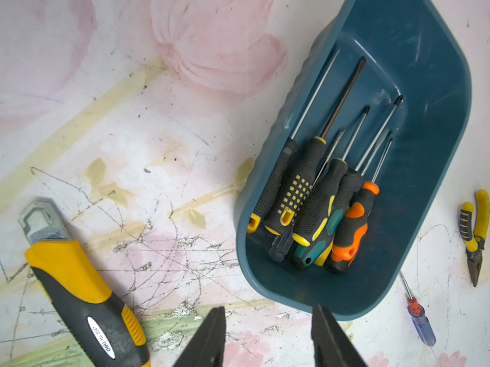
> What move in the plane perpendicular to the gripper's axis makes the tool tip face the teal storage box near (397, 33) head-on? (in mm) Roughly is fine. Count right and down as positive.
(+116, -118)
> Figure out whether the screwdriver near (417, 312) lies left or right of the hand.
right
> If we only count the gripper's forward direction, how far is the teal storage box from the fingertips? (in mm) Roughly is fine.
176
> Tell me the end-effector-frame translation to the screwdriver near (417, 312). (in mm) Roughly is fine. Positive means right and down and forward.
(+214, +200, +152)
